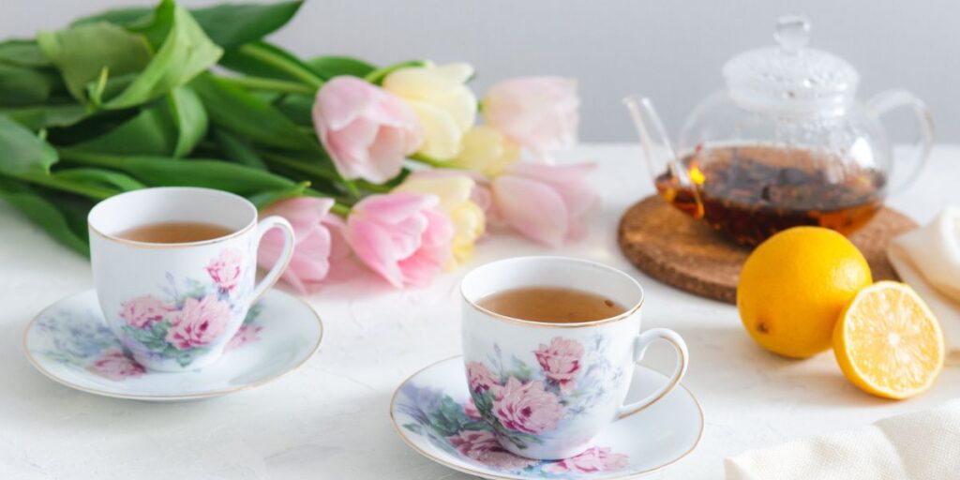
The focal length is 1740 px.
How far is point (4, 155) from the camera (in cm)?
107.1
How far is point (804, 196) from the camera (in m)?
1.099
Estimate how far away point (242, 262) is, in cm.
91.8
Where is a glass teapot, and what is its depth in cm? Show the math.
Pixel: (780, 143)
Edge pixels: (647, 160), (932, 126)
Size in pixels = sqrt((932 - 647)^2 + (160 - 126)^2) = 287 px
Physical size ≈ 18.5 cm
Distance from the camera = focal length * physical size / size in pixels = 1740 * 18.5 / 287 = 112.2 cm
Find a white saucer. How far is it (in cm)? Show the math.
Pixel: (118, 376)
Edge pixels: (29, 353), (317, 348)
Size in pixels = sqrt((317 - 29)^2 + (353 - 348)^2) = 288 px
Physical size ≈ 15.4 cm
Distance from the camera = focal length * physical size / size in pixels = 1740 * 15.4 / 288 = 93.0 cm
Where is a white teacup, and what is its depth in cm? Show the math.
Pixel: (555, 358)
Edge pixels: (463, 331), (672, 389)
Size in pixels = sqrt((672 - 463)^2 + (389 - 331)^2) = 217 px
Physical size ≈ 10.5 cm
Distance from the camera = focal length * physical size / size in pixels = 1740 * 10.5 / 217 = 84.2 cm
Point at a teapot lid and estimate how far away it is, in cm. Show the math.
Pixel: (791, 74)
Edge pixels: (723, 69), (858, 80)
Size in pixels = sqrt((858 - 723)^2 + (80 - 69)^2) = 135 px
Physical size ≈ 8.7 cm
Distance from the camera = focal length * physical size / size in pixels = 1740 * 8.7 / 135 = 112.1 cm
